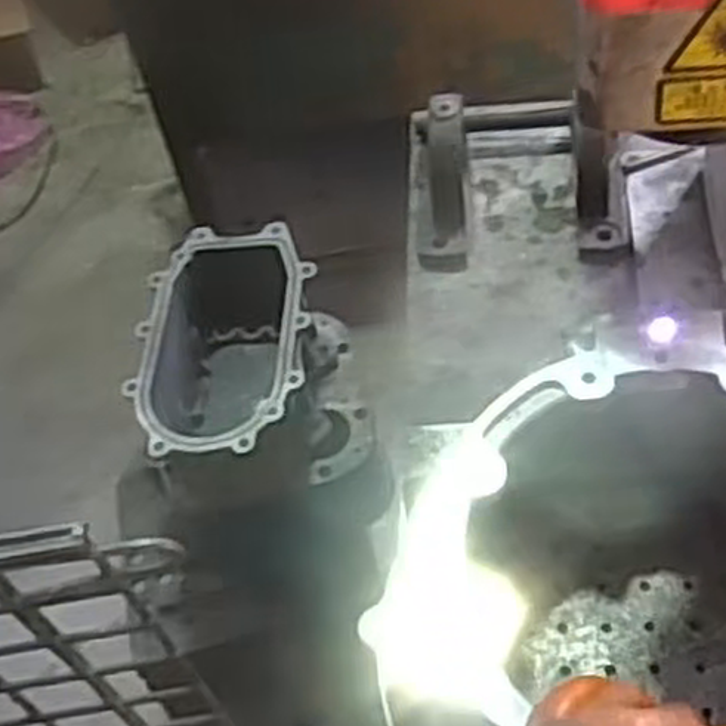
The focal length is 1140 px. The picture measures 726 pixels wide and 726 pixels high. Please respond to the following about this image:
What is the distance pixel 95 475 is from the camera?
1774mm

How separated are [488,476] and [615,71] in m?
0.254

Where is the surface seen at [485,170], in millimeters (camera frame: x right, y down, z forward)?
(101, -158, 914)

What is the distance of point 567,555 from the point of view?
70.2 cm

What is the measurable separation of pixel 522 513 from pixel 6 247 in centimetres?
158.0

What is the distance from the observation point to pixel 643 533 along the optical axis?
2.302 feet

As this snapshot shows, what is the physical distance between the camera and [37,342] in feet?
6.294

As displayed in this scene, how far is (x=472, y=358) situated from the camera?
0.809 meters

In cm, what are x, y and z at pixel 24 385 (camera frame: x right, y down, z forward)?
(-55.1, 3.2, 187.6)

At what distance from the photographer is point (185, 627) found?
4.169ft

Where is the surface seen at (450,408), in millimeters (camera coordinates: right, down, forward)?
(61, 30, 790)

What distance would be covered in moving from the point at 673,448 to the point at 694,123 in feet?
1.168

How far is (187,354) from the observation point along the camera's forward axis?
1176 millimetres

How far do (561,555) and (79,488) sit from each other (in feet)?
3.929

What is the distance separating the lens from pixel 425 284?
33.62 inches

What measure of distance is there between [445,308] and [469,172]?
0.454 feet

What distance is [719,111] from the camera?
0.408 meters
